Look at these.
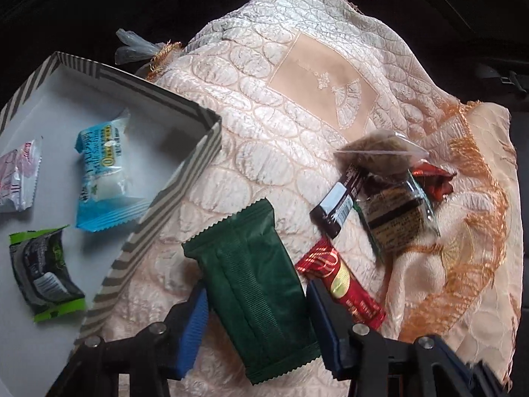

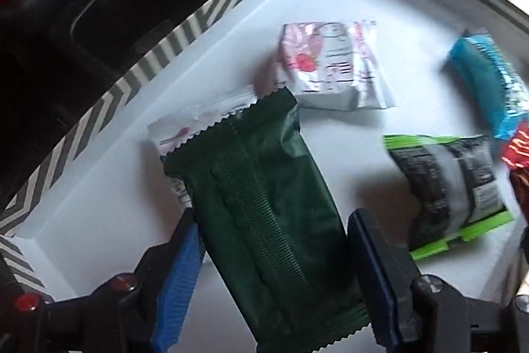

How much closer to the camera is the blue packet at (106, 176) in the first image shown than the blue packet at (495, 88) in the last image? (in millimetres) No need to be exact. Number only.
66
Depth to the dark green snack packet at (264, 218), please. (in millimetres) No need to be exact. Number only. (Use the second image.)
109
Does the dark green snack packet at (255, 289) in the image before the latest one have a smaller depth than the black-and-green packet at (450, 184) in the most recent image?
yep
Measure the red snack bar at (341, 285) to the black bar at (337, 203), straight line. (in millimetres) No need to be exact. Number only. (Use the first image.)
61
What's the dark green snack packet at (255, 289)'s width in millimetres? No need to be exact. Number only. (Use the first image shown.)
46
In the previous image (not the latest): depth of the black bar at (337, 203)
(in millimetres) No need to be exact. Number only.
167
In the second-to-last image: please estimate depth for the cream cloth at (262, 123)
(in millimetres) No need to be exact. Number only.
172
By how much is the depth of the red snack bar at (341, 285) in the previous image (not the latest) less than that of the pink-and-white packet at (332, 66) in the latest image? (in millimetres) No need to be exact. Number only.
37
